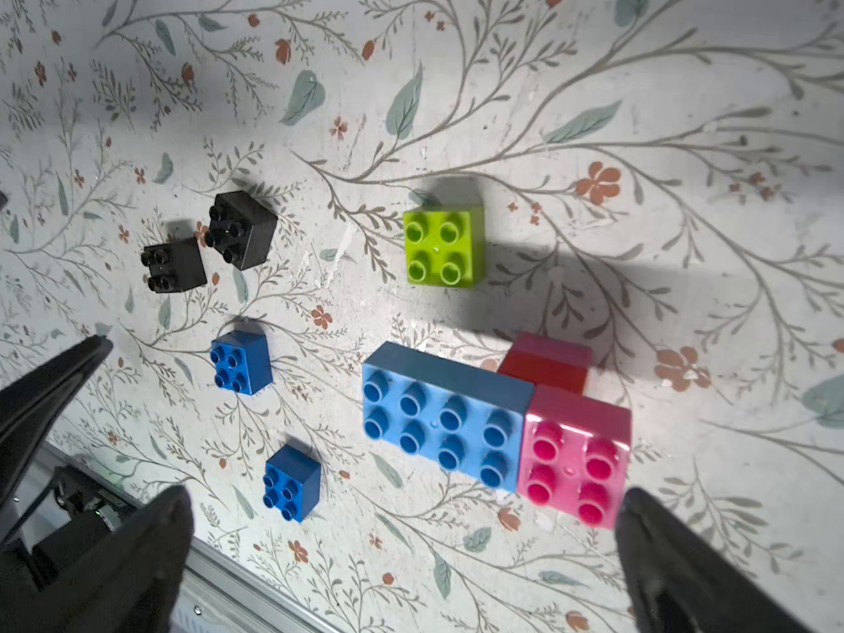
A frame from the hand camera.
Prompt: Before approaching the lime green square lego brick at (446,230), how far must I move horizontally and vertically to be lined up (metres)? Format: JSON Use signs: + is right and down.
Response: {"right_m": 0.01, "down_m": -0.02}

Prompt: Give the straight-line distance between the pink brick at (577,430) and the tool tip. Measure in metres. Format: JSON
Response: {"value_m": 0.07}

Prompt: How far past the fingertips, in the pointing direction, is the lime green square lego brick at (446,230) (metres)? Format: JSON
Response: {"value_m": 0.11}

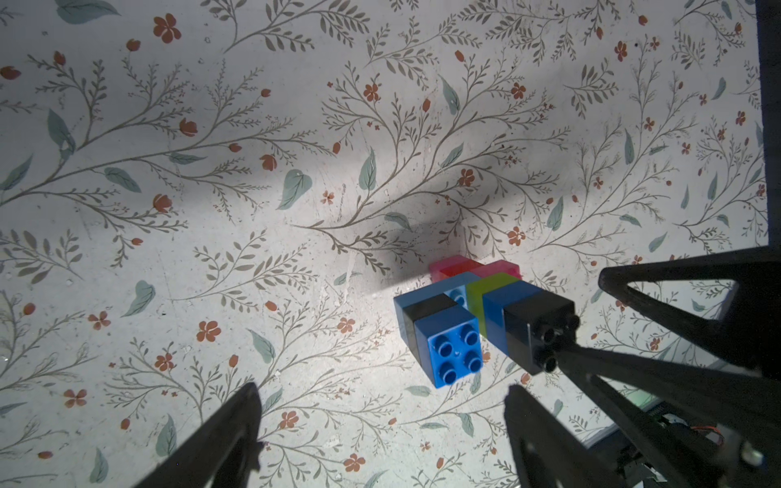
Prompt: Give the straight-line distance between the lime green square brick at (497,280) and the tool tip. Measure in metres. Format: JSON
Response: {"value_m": 0.12}

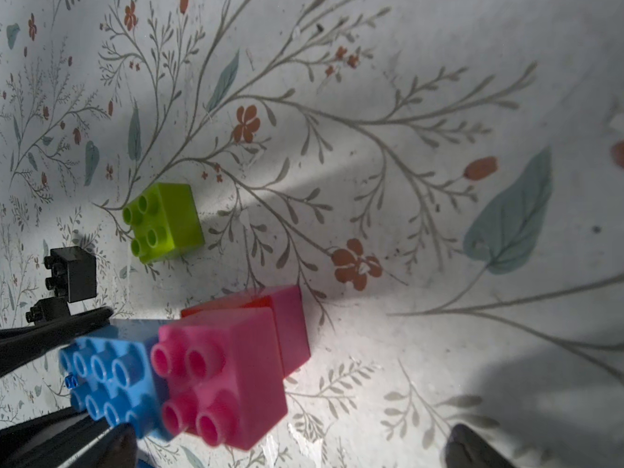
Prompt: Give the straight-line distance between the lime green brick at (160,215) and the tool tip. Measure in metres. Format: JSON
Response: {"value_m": 0.11}

